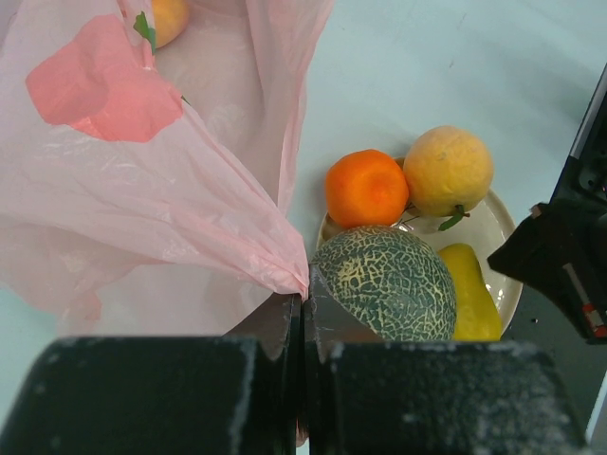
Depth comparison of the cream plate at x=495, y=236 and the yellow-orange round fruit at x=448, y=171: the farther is the cream plate.
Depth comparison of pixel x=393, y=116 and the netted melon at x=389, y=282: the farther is pixel x=393, y=116.
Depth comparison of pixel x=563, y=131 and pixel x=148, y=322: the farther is pixel x=563, y=131.
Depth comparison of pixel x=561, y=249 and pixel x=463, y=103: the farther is pixel x=463, y=103.
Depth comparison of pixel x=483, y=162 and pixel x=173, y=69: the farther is pixel x=173, y=69.
